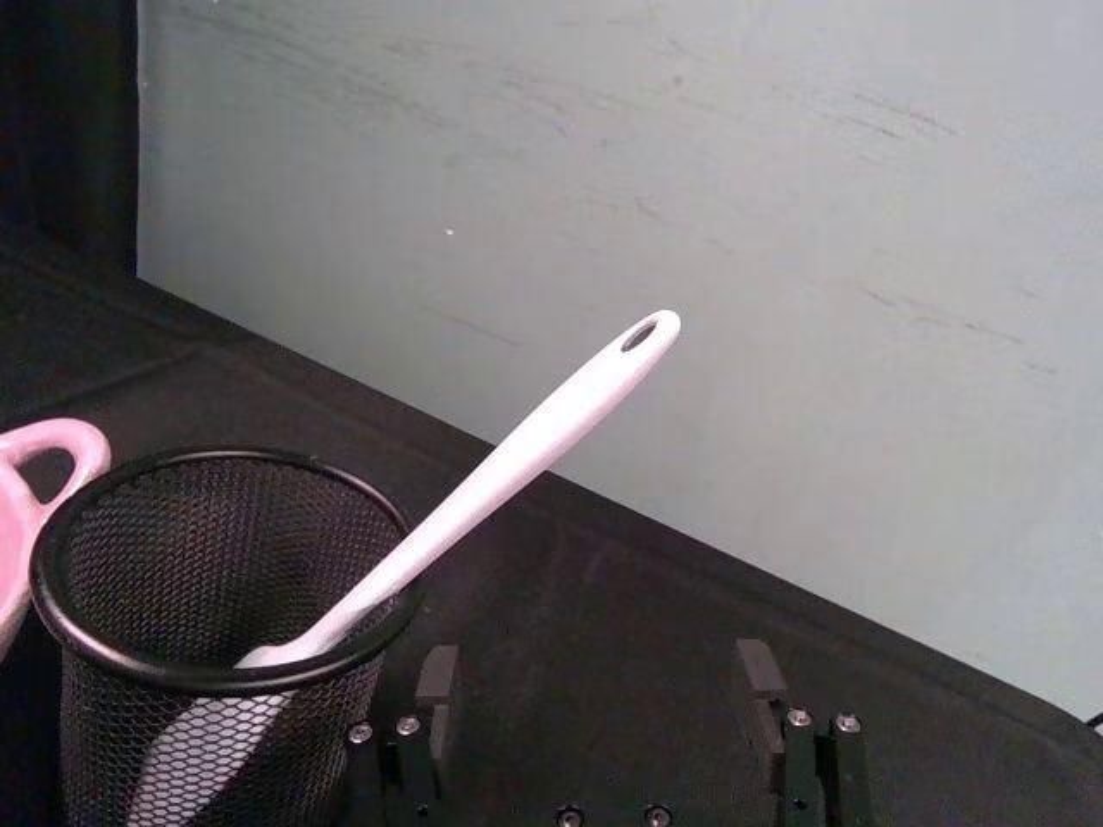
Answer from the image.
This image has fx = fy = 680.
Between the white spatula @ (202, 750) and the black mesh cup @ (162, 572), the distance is 7 cm.
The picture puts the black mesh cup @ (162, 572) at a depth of 21 cm.
